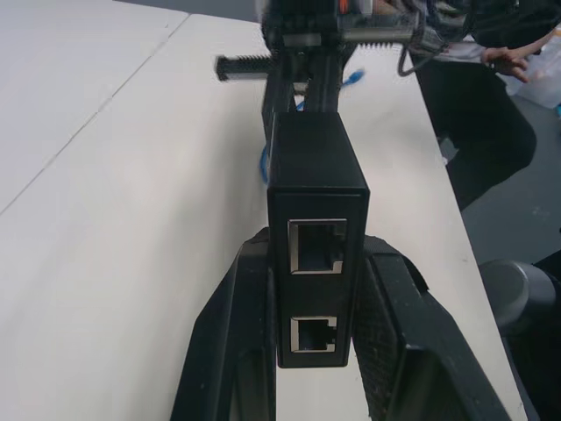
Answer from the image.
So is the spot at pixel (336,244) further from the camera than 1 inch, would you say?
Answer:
Yes
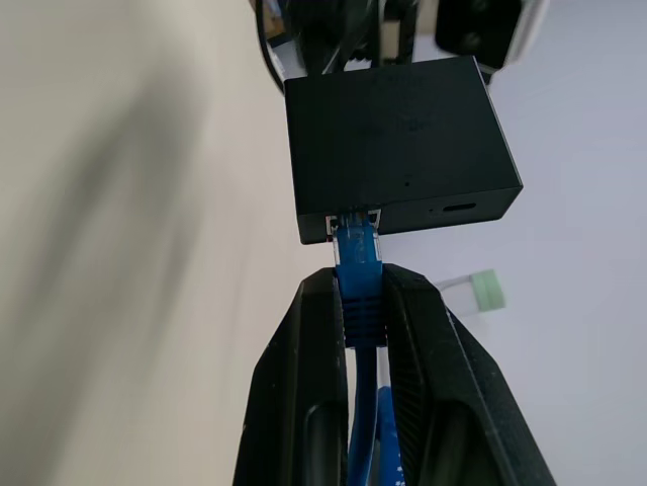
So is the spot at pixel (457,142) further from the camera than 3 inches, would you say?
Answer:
Yes
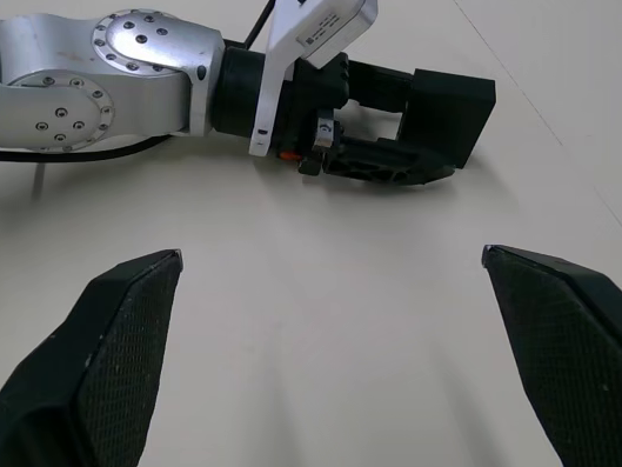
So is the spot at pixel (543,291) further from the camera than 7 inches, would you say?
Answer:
No
